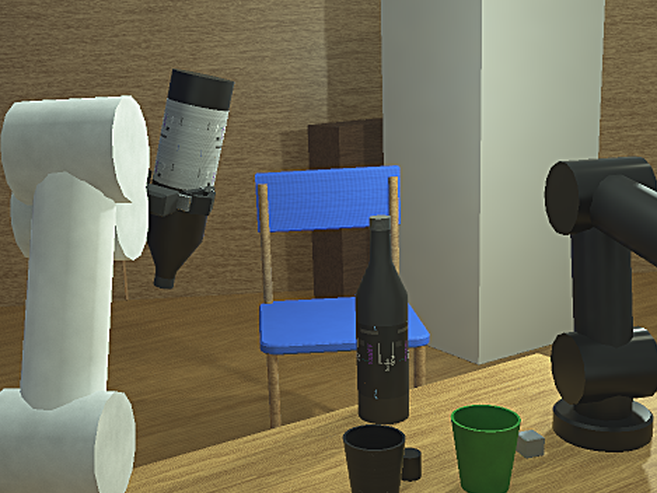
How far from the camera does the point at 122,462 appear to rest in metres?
0.791

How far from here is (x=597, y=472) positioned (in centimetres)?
107.8

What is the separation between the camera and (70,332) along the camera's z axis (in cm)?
76.6

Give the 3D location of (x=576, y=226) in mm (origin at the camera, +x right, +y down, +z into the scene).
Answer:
(317, -25, 1119)

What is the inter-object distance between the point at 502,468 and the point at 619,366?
231 mm

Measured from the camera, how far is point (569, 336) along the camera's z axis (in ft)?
3.768

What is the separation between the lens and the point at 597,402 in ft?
3.766

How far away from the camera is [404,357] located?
1.225 meters

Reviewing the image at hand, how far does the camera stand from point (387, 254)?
1.205 meters

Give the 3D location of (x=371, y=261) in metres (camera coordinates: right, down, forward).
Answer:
(0.061, 0.022, 1.210)

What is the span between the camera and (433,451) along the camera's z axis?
1.143m

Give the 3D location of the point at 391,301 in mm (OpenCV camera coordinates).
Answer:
(88, 79, 1195)

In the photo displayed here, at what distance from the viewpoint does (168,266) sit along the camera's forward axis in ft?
3.939
